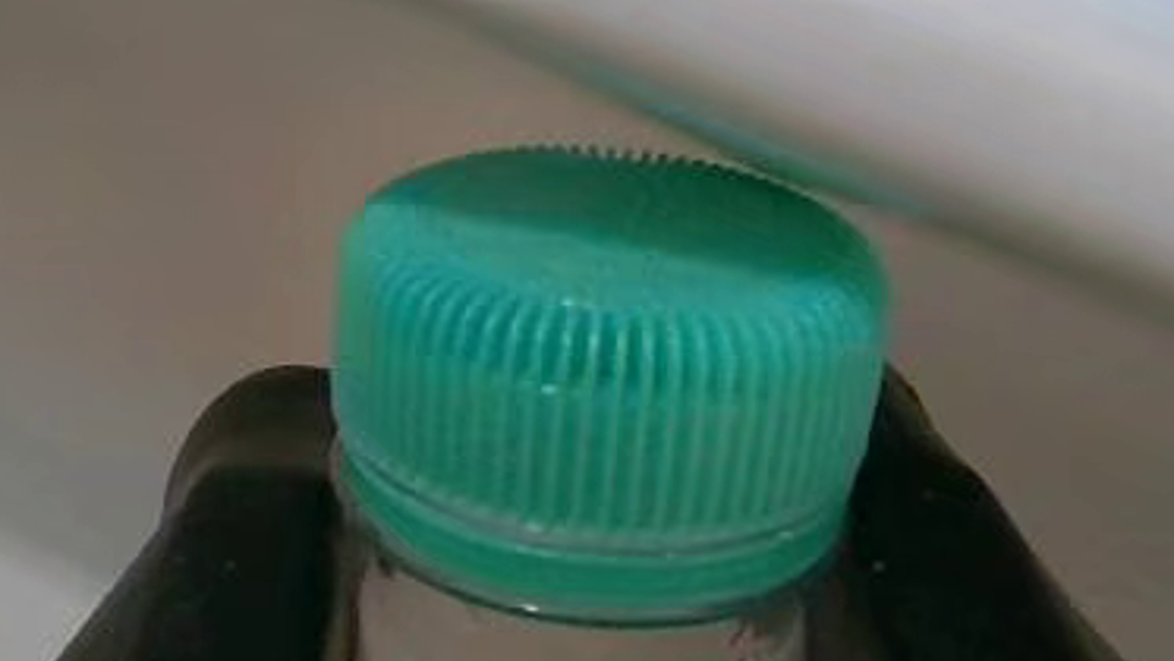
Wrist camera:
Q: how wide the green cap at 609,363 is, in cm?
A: Around 2.9 centimetres, I'd say.
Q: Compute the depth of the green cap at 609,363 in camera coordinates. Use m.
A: 0.060 metres.
